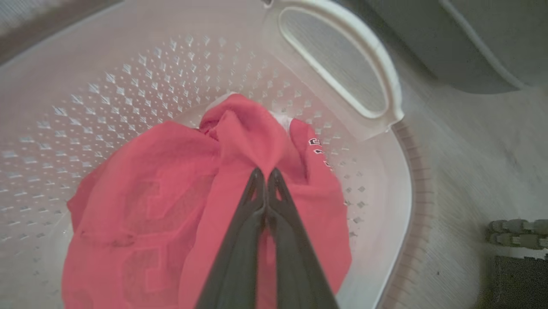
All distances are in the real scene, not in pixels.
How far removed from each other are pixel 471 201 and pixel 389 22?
37.9 cm

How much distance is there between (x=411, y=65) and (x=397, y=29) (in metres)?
0.089

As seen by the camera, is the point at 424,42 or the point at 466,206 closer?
the point at 424,42

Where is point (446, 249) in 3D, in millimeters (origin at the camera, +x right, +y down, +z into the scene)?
(306, 177, 350)

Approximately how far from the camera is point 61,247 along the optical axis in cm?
18.6

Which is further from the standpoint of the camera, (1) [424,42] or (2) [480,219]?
(2) [480,219]

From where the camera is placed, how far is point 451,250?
353mm

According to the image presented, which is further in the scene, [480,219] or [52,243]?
[480,219]

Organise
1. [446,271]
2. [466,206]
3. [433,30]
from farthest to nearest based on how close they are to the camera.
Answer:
[466,206]
[446,271]
[433,30]

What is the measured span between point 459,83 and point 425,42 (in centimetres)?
8.4

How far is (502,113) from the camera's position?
19.96 inches

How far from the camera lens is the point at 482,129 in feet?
1.518

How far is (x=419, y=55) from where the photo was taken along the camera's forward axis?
32.3cm

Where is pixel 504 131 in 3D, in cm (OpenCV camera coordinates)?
(58.4, -4.1, 49.4)

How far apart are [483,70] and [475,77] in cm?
1.4

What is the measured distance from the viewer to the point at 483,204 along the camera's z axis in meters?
0.409

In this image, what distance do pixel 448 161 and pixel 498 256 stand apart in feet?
0.580

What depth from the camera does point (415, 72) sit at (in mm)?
383

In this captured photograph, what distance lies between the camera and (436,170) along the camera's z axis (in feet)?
1.276

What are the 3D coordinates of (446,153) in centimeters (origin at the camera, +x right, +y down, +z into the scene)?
(35.1, 1.1, 40.8)

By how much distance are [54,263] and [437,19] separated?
1.680 feet

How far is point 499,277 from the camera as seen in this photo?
0.301m

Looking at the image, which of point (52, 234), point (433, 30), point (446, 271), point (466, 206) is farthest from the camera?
point (466, 206)
